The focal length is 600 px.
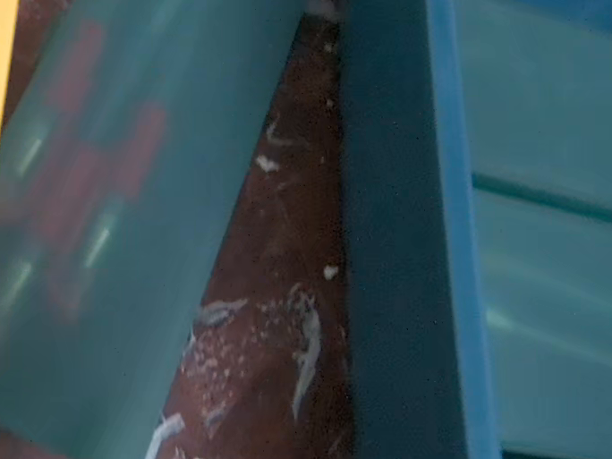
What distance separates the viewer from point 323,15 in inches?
9.70

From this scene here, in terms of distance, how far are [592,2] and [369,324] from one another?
7.85 inches

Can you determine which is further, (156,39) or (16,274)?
(156,39)

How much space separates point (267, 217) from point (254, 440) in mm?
67

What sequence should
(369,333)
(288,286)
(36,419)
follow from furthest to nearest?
(288,286)
(369,333)
(36,419)

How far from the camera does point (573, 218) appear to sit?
0.765ft

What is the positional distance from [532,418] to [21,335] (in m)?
0.147

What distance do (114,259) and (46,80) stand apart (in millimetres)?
52

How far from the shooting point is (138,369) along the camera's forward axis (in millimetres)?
155

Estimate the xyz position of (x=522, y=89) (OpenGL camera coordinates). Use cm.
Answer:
(6.9, 4.6, -23.7)

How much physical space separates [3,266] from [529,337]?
156 millimetres

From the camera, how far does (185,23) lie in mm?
185

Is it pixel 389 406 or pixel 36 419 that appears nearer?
pixel 36 419

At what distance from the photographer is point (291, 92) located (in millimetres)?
230

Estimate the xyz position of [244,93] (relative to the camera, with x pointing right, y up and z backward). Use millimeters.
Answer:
(-19, 40, -190)

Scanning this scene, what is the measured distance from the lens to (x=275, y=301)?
20.6 centimetres

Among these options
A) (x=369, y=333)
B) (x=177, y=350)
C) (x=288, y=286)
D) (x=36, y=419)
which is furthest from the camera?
(x=288, y=286)

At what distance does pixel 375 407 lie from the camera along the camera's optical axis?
0.182 meters

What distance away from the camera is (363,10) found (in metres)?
0.209

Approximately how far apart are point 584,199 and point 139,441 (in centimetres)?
16.5

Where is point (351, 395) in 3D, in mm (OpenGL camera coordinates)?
(12, -50, -213)

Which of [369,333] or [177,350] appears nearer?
[177,350]

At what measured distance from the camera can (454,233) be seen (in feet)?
0.496
